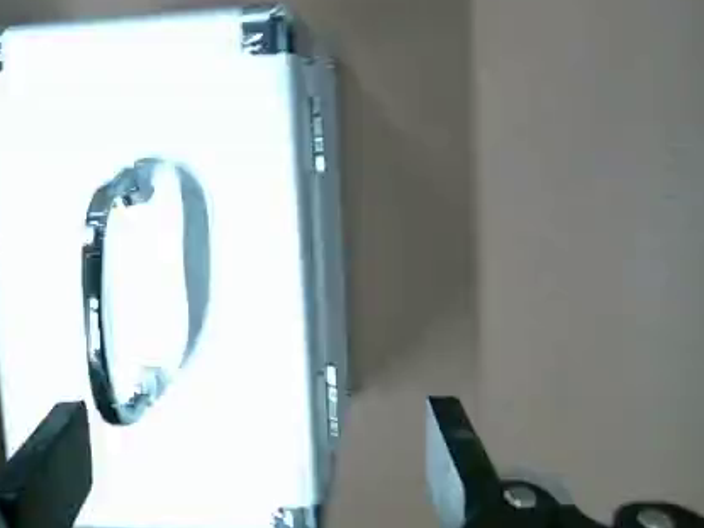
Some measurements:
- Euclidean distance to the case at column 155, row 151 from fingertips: 16.3 cm
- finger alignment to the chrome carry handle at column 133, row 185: 6.4 cm left, then 3.7 cm up
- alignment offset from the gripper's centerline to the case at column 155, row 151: 5.6 cm left, then 5.1 cm up
